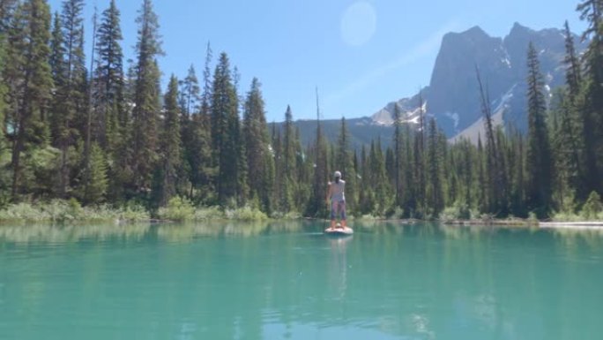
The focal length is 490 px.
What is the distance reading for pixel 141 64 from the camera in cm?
4228

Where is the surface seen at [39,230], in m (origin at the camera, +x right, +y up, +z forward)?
(-11.72, -2.68, 21.69)

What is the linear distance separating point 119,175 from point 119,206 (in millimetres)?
3357

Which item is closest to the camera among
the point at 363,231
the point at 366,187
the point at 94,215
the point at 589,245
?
the point at 589,245

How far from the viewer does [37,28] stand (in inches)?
1352

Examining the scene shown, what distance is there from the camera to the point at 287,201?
217 ft

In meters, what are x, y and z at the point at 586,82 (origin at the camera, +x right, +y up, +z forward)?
(21.69, 6.64, 36.91)

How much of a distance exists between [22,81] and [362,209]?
1591 inches

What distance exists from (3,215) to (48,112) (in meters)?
14.7

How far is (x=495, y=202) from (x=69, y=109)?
119ft

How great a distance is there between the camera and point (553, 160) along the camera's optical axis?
4128cm

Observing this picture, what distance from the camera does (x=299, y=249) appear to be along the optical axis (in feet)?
46.3

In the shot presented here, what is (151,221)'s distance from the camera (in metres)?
34.3

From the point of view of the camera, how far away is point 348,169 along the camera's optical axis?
70.5 m

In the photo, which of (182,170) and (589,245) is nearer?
(589,245)

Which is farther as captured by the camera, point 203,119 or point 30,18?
point 203,119

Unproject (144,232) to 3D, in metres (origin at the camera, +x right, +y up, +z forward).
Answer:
(-7.25, -2.88, 22.36)

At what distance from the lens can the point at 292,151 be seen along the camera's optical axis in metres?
78.6

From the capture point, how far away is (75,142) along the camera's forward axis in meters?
39.4

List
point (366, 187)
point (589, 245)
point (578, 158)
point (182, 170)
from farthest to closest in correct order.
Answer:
point (366, 187) > point (182, 170) > point (578, 158) > point (589, 245)

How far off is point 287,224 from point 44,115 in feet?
67.6

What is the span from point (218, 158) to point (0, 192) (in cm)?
2414
